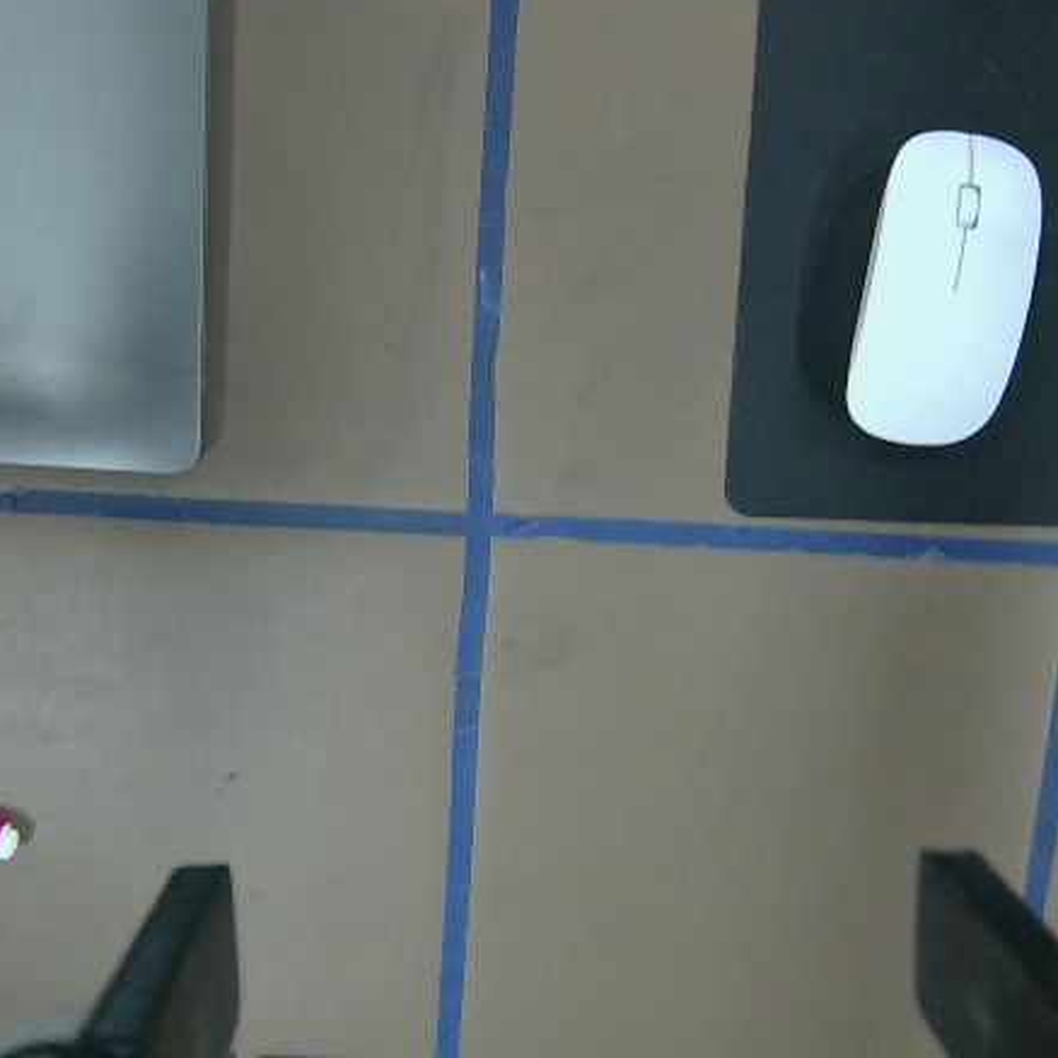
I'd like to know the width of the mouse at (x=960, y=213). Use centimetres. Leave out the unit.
5.8
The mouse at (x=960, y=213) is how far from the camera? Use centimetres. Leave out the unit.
39.4
